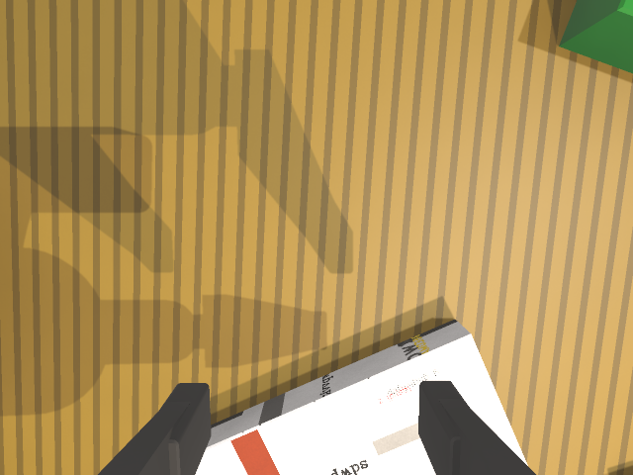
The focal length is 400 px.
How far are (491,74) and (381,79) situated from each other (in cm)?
4.6

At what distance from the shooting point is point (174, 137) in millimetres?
173

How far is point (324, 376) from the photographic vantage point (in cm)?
18.2

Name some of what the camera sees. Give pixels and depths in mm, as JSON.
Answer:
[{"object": "box", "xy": [358, 415], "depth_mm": 164}]

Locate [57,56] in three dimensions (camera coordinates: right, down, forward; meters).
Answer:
(-0.110, -0.077, 0.170)

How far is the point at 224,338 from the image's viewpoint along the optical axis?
182 millimetres

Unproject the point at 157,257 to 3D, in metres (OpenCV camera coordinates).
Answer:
(-0.071, 0.009, 0.179)

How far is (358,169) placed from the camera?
0.570 ft

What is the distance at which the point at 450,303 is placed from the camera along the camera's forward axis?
180 mm

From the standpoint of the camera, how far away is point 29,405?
187 mm

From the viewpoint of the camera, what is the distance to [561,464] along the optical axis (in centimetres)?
18.7

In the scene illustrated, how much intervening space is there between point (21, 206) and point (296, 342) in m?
0.136

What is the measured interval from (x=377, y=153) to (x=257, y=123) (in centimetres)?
5.3

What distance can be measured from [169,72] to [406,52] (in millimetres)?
100

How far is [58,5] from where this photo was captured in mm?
168
